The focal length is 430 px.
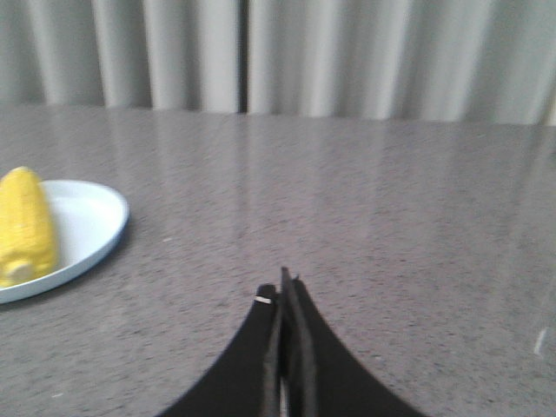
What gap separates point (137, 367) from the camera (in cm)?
27.8

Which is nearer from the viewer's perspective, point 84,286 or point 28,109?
point 84,286

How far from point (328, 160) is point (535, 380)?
365mm

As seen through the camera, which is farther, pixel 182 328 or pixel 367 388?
pixel 182 328

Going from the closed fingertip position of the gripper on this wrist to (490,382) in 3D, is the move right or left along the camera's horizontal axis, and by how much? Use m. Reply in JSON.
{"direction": "right", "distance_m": 0.133}

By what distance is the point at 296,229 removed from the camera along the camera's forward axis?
42.7cm

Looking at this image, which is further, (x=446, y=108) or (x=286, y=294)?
(x=446, y=108)

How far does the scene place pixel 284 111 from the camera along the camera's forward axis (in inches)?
30.41

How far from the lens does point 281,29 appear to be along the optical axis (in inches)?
27.84

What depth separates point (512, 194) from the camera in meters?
0.51

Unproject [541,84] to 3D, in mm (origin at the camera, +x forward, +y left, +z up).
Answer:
(702, -433, 185)

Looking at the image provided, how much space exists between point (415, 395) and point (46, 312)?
26.4 centimetres

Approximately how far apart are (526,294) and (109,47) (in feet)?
2.30

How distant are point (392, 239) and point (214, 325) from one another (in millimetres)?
195

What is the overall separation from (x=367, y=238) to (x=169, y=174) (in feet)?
0.86

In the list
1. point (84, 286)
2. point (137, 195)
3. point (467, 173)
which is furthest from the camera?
point (467, 173)

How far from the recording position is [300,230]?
42.5cm

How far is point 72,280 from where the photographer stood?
0.35 metres

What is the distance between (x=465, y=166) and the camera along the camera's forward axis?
22.70 inches

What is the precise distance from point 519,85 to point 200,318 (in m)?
0.66

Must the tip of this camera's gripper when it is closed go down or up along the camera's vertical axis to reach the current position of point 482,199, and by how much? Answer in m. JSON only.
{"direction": "up", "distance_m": 0.031}

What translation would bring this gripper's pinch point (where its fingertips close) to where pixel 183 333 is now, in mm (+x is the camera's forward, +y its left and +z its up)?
(187, 68, -63)

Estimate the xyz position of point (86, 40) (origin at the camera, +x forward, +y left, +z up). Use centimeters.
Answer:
(74.6, 32.6, 27.3)

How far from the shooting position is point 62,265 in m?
0.37

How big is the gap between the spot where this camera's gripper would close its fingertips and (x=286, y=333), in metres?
0.03

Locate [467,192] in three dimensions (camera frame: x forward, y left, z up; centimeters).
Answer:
(50.9, -22.7, 0.7)

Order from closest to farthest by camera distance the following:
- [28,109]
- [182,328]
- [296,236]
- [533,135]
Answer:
1. [182,328]
2. [296,236]
3. [533,135]
4. [28,109]
